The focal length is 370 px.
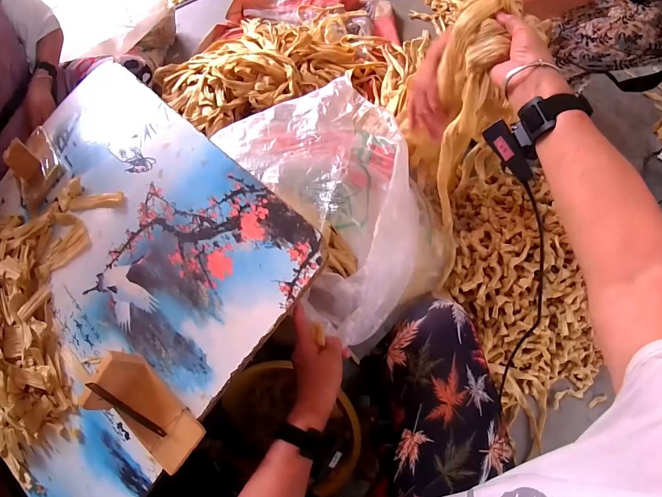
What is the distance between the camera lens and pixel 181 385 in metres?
0.346

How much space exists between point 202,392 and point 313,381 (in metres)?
0.136

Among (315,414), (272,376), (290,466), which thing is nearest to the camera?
(290,466)

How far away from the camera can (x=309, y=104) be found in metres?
0.604

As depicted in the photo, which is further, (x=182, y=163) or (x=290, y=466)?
(x=182, y=163)

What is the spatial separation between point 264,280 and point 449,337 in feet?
0.826

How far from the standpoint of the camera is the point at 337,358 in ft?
1.444

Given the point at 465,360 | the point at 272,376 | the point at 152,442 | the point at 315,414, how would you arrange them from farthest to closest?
the point at 272,376, the point at 465,360, the point at 315,414, the point at 152,442

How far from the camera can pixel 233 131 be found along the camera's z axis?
0.603 m

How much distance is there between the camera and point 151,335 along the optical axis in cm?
36.4

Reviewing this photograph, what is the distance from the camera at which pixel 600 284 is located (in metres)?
0.226

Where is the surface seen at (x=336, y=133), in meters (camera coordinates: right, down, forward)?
(0.005, -0.202, 0.621)

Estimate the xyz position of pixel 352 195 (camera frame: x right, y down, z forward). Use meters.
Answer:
(0.034, -0.087, 0.594)

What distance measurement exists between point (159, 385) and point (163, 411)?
28 mm

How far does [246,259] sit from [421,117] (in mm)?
326

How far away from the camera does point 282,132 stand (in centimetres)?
58.3

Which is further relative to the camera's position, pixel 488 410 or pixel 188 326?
pixel 488 410

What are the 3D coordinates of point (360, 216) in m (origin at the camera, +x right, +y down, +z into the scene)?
(0.047, -0.051, 0.589)

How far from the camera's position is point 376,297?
48.4cm

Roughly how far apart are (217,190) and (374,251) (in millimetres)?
221

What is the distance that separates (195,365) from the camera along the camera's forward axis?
0.354m

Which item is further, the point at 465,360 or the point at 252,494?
the point at 465,360

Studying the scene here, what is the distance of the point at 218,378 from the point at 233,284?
100 mm
